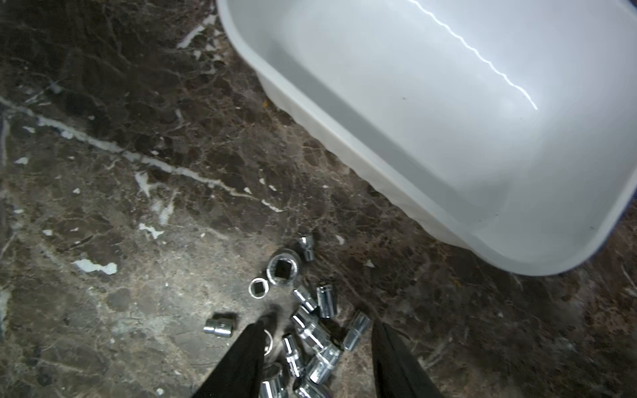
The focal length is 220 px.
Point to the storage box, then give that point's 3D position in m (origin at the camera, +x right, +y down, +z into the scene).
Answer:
(449,120), at (0.106, -0.061, 0.178)

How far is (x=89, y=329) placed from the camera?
163 mm

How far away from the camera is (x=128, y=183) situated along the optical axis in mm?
172

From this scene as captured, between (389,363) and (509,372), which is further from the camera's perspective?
(509,372)

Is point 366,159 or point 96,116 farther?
point 96,116

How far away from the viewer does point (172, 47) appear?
0.183m

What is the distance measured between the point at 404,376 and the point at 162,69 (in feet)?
0.789

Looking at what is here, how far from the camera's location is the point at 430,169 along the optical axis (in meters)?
0.174

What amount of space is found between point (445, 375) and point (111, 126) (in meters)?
0.316

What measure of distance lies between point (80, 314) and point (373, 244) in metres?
0.223

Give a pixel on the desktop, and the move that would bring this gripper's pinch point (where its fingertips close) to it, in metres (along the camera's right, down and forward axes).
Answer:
(137, 206), offset (-0.137, -0.048, 0.076)

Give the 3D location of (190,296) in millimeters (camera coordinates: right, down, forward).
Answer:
(-94, 65, 167)

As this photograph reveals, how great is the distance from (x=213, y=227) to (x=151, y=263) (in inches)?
2.04

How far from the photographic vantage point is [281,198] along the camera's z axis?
176mm

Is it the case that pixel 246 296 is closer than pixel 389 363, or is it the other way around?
pixel 389 363

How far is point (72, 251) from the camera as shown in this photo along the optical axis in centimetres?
16.6

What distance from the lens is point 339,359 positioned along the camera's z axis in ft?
0.549

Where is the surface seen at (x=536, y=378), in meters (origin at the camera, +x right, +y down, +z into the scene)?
(0.172, 0.127, 0.173)

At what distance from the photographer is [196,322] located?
166mm
